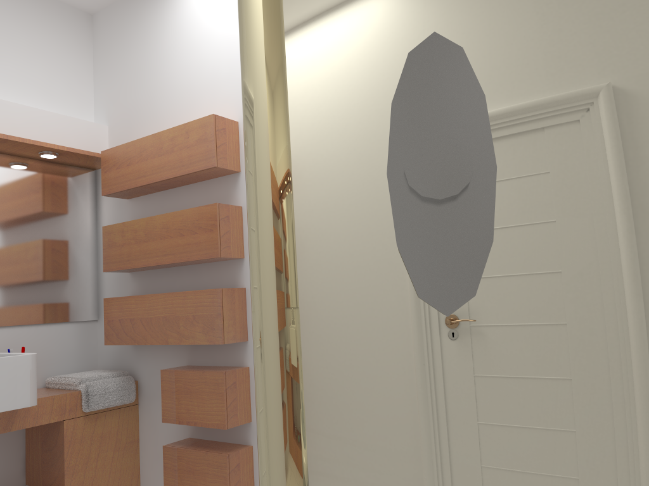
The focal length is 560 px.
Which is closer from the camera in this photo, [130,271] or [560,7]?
[560,7]

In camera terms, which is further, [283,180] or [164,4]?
[164,4]

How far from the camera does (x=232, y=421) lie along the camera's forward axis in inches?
96.2

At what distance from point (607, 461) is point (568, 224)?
3.4 inches

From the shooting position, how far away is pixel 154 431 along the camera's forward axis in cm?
291

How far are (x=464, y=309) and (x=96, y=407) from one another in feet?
9.55

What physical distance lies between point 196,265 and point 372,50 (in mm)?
2656

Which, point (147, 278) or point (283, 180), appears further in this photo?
point (147, 278)

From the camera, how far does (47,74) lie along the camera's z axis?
3.16 meters

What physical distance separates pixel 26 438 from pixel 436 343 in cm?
320

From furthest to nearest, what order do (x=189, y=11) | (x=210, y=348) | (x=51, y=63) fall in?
(x=51, y=63) > (x=189, y=11) > (x=210, y=348)

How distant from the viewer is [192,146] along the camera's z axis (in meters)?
2.61

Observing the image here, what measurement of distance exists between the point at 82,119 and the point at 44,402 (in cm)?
164

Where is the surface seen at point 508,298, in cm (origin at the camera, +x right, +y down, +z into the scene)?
(7, 2, 21)

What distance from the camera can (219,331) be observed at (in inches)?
96.6

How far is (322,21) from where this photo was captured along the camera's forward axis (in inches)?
9.2

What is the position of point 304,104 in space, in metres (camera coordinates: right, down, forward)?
(-0.01, -0.06, 0.23)

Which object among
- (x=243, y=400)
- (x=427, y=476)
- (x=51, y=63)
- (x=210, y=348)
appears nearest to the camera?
(x=427, y=476)

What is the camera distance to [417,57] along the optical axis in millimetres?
219

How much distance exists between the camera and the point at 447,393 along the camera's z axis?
211 mm

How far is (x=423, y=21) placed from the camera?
0.22 m

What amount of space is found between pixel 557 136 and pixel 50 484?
3093 mm

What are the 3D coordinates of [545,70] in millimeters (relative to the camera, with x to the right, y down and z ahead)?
(85, -66, 216)
